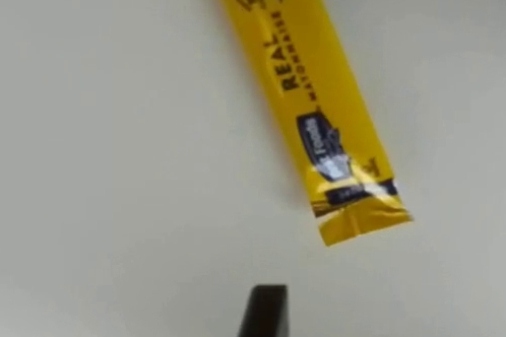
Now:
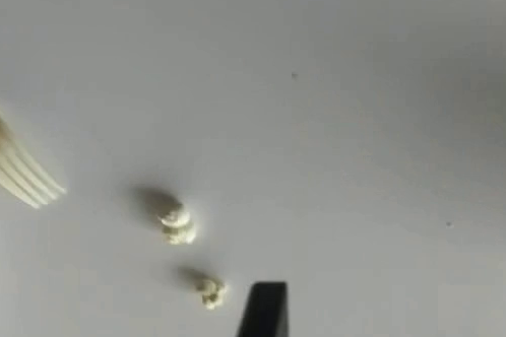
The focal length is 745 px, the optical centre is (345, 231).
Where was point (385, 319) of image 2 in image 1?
[236, 130]
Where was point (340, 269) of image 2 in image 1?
[161, 9]
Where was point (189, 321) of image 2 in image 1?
out of view
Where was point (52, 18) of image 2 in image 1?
out of view
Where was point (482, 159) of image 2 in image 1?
out of view
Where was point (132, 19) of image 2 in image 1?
out of view
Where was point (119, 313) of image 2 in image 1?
out of view
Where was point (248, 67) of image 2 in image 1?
out of view
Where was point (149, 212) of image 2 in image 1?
out of view
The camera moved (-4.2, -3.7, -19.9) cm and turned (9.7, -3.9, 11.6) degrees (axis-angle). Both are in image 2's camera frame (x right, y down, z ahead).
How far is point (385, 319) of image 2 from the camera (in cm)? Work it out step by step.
Same point in image 1: (236, 130)
Lens distortion: small
Without the rotation = (236, 130) rotated by (-9.7, 3.9, -11.6) degrees = (283, 275)
Shift in x = 283 − 385 = -102 px
Pixels from centre = 283 − 345 = -62 px
Depth = (focal length × move right − pixels from centre × move ahead) / shift = (745 × (-4.2) − (-62) × (-19.9)) / (-102) = (-3129 − 1233.8) / (-102) = -4362.8 / (-102) = 42.8 cm
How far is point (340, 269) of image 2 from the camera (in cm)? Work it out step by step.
Same point in image 1: (161, 9)
Lens distortion: small
Without the rotation = (161, 9) rotated by (-9.7, 3.9, -11.6) degrees = (192, 177)
Shift in x = 192 − 340 = -148 px
Pixels from centre = 192 − 345 = -153 px
Depth = (focal length × move right − pixels from centre × move ahead) / shift = (745 × (-4.2) − (-153) × (-19.9)) / (-148) = (-3129 − 3044.7) / (-148) = -6173.7 / (-148) = 41.7 cm
